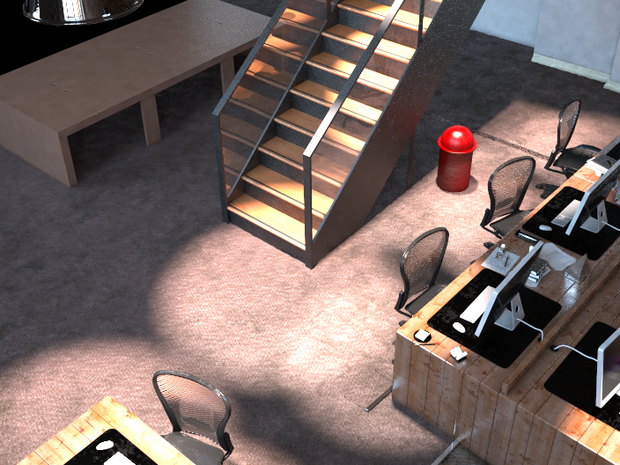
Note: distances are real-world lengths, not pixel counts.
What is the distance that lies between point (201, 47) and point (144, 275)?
357 cm

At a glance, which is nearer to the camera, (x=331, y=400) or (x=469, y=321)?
(x=469, y=321)

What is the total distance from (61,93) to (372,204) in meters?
3.80

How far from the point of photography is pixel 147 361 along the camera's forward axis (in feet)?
21.6

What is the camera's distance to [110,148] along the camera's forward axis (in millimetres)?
9233

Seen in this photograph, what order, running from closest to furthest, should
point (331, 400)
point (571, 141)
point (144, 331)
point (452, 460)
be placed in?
1. point (452, 460)
2. point (331, 400)
3. point (144, 331)
4. point (571, 141)

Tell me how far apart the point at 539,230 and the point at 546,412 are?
1964 mm

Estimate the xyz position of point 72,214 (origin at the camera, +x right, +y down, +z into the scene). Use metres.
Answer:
(-2.50, -0.19, 8.22)

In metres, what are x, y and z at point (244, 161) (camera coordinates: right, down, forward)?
(-0.67, -0.72, 7.92)

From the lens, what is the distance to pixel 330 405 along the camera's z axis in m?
6.21

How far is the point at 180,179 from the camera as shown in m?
8.71

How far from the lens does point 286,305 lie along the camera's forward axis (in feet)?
23.3

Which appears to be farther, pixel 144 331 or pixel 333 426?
pixel 144 331

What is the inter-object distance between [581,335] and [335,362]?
6.47 feet

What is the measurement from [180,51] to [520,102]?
4.37 metres

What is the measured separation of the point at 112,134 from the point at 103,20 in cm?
701

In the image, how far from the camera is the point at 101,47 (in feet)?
32.0

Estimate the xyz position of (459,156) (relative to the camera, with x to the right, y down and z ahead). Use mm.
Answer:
(1561, -798, 8150)

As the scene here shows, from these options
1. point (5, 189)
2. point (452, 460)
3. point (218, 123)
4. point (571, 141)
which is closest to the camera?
point (452, 460)

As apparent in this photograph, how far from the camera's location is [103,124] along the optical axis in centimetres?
967

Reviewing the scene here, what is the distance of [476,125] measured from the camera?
9539mm

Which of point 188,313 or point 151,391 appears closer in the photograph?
point 151,391

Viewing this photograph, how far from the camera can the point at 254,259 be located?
7609 mm
